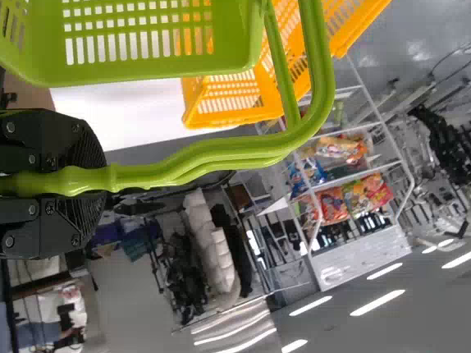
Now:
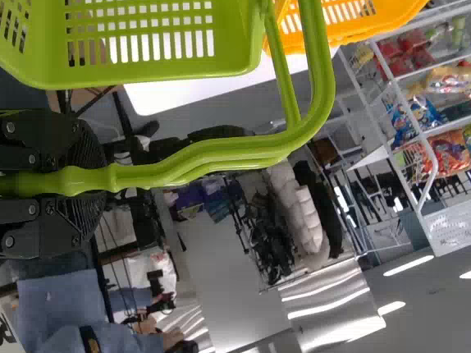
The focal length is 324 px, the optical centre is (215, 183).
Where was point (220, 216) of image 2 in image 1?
[136, 255]
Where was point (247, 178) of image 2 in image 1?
[167, 217]
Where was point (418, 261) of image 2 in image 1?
[319, 301]
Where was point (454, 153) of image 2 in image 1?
[336, 206]
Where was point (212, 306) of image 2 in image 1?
[122, 347]
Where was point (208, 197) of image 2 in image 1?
[126, 235]
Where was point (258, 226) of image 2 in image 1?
[174, 265]
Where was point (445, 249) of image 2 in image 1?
[329, 284]
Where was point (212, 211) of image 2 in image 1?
[128, 249]
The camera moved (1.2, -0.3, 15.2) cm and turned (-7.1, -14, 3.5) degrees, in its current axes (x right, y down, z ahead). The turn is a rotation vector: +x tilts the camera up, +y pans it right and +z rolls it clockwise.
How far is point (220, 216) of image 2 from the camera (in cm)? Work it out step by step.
Match in image 1: (136, 255)
Lens distortion: small
With the camera's turn undone = (136, 255) rotated by (7.1, 14, -3.5) degrees = (221, 214)
Parallax in y = 214 - 216 = -2 px, too small to triangulate
Depth by eye ≈ 446.1 cm
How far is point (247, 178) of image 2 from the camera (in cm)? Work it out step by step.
Match in image 1: (167, 217)
Lens distortion: small
With the camera's turn undone = (167, 217) rotated by (7.1, 14, -3.5) degrees = (248, 177)
Parallax in x = 248 - 247 = 1 px, too small to triangulate
Depth by eye ≈ 351.9 cm
